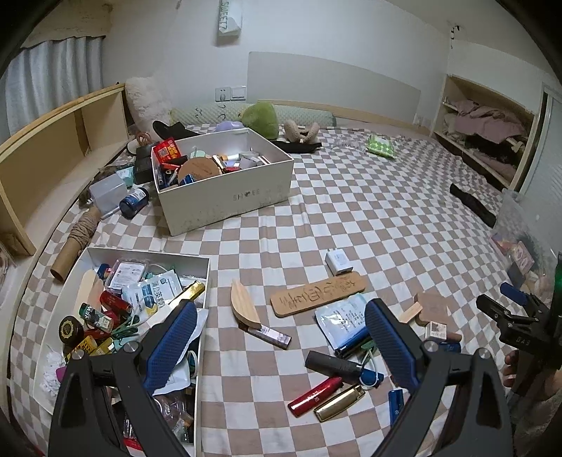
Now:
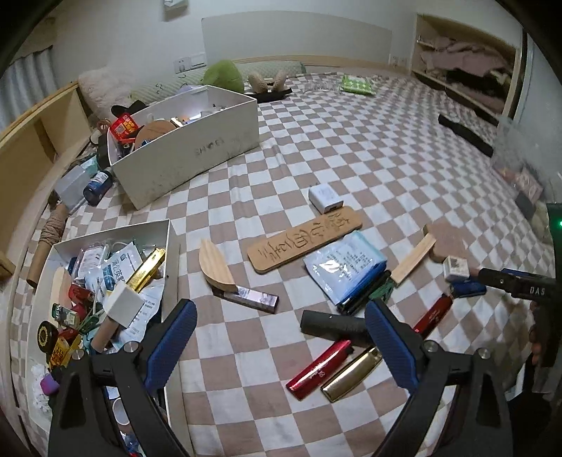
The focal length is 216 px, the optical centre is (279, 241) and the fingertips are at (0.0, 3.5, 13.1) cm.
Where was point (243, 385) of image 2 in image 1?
[254, 400]
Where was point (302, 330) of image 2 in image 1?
[306, 365]
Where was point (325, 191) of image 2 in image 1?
[340, 256]
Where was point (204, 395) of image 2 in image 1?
[221, 404]
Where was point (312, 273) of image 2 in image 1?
[319, 322]
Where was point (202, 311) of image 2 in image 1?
[227, 339]
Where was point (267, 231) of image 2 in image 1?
[288, 283]
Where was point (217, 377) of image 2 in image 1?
[234, 391]
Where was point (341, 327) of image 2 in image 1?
[336, 367]
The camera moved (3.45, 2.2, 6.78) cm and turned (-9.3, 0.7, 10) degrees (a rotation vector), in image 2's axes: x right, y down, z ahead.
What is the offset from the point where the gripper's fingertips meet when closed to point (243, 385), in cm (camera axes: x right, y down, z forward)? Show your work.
Match in image 1: (254, 400)
Lens distortion: too large to triangulate
Depth ≈ 18.2 cm
Right of the camera ≈ -3.6 cm
Down from the camera ≈ 14.6 cm
From the fingertips = (right, down, depth) − fingertips = (-3.6, 14.6, 18.2) − (0.0, 3.5, 13.1) = (-3.6, 11.1, 5.1) cm
Would the fingertips close on that exact spot? no
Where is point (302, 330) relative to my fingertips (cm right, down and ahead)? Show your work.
Match in image 1: (306, 365)
Lens distortion: too large to triangulate
Depth ≈ 21.7 cm
Right of the camera ≈ 2.5 cm
Down from the camera ≈ 9.5 cm
From the fingertips = (right, down, depth) − fingertips = (2.5, 9.5, 21.7) − (0.0, 3.5, 13.1) = (2.5, 6.0, 8.6) cm
Would the fingertips close on that exact spot? no
